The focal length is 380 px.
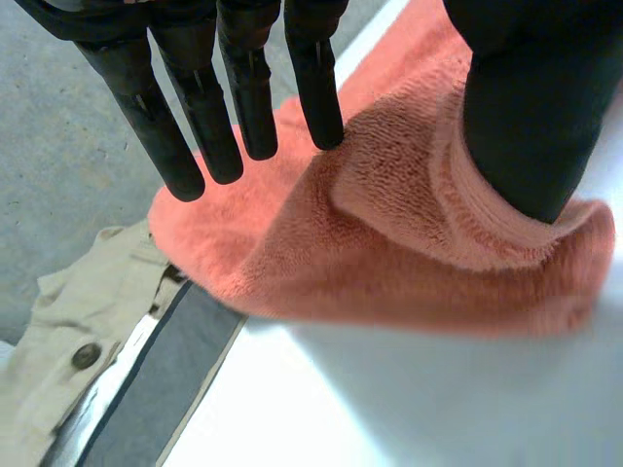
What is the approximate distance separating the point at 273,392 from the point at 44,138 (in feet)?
1.717

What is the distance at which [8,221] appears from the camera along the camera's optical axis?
20.26 inches

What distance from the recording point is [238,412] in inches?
7.27

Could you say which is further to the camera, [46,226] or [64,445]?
[46,226]

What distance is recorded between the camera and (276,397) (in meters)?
0.175

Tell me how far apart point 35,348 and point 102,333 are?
0.092 m

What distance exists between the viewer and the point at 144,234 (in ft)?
1.014

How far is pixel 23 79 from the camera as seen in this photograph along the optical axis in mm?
494

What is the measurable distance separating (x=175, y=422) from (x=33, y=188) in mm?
467

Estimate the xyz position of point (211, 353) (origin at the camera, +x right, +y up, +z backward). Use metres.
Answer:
(-0.061, -0.070, -0.229)

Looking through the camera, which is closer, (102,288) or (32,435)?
(32,435)

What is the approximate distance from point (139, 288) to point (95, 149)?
1.203 ft

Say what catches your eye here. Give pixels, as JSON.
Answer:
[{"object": "towel", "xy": [420, 223]}]

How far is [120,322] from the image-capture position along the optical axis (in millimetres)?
256

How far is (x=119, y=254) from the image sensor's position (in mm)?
309

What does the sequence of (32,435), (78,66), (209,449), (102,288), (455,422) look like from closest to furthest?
(455,422) < (209,449) < (32,435) < (102,288) < (78,66)

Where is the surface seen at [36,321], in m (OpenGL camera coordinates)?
(-0.244, -0.075, -0.335)

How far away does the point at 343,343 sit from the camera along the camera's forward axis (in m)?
0.170
